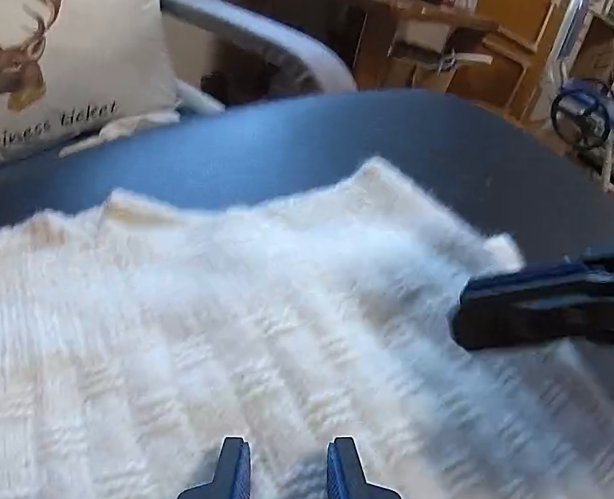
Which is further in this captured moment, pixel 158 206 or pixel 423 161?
pixel 423 161

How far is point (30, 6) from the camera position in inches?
19.19

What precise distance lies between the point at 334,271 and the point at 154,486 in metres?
0.127

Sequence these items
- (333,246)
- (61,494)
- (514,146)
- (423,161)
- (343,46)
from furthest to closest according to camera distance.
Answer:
(343,46) > (514,146) > (423,161) > (333,246) > (61,494)

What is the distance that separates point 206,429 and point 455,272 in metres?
0.144

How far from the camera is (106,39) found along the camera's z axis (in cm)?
57.7

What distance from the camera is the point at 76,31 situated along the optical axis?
541 mm

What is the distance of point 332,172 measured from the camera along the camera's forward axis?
306 millimetres

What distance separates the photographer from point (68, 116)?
1.902ft

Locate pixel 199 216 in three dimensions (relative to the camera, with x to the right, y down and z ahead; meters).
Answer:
(-0.057, -0.019, 0.240)

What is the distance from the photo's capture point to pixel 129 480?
12.5cm

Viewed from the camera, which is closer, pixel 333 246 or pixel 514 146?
pixel 333 246

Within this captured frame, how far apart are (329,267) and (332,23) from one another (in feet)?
4.062

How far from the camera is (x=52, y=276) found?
19.1 centimetres

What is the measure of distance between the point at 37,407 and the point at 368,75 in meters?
0.967

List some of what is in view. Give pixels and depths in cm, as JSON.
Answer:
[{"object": "white sweater", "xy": [145, 405], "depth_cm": 14.8}]

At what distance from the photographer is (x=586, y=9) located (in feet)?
3.870

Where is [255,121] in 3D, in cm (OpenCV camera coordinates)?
(-3.8, -10.0, 34.4)
